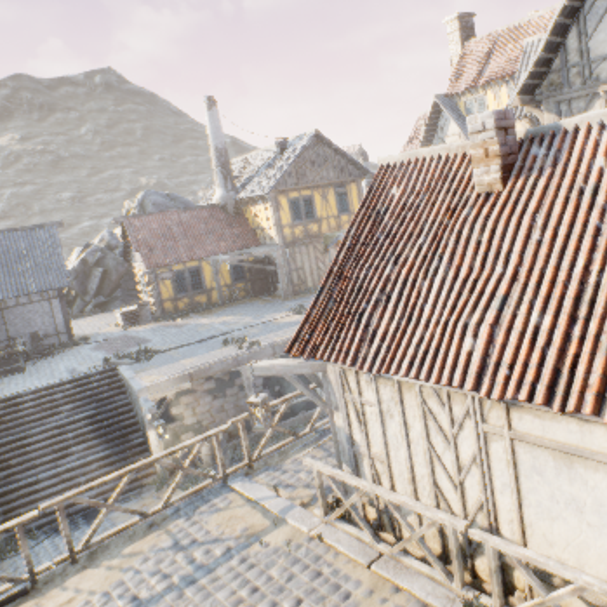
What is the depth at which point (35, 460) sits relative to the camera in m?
20.7

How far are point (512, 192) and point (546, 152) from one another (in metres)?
0.78

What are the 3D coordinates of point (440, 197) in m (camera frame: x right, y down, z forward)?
(2.30, -1.77, 8.90)

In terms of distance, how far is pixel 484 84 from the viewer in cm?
2815

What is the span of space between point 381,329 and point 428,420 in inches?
59.5

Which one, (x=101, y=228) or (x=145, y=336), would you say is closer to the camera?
(x=145, y=336)

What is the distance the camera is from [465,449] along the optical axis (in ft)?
23.4

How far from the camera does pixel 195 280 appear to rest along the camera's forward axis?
107 ft

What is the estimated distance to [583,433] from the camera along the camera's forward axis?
5659 mm

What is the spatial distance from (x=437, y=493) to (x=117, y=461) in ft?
51.3

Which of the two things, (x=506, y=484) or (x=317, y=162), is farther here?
(x=317, y=162)

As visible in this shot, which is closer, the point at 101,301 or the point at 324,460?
the point at 324,460

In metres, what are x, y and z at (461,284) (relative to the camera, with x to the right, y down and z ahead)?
(2.23, -0.27, 7.55)

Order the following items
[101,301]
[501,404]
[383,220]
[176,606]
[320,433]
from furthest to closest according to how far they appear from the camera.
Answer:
1. [101,301]
2. [320,433]
3. [383,220]
4. [176,606]
5. [501,404]

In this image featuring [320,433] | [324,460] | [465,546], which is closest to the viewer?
[465,546]

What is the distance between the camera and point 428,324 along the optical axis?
25.1 ft

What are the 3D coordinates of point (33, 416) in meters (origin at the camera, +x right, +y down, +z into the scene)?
(-9.41, 3.92, 21.79)

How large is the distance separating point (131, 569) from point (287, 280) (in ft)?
73.4

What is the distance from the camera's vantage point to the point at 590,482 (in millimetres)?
5751

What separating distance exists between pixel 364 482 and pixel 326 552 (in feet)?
4.73

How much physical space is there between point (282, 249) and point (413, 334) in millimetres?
23836

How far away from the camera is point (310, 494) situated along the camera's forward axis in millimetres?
10937

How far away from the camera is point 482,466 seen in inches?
273
